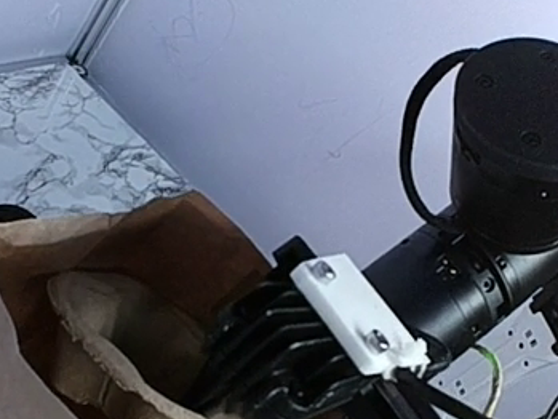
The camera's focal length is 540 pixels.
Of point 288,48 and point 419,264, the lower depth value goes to point 419,264.
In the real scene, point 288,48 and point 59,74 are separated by 36.5 cm, point to point.
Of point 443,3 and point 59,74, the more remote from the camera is point 59,74.
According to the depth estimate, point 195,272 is 25.7 cm from the camera.
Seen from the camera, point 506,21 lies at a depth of 64.0 cm.
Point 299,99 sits 78.5 cm from the camera.
